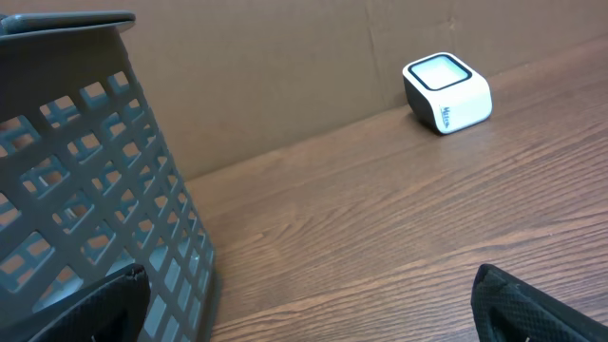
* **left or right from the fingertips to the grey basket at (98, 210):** left
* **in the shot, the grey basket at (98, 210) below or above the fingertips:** above
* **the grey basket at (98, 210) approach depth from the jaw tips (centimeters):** 8
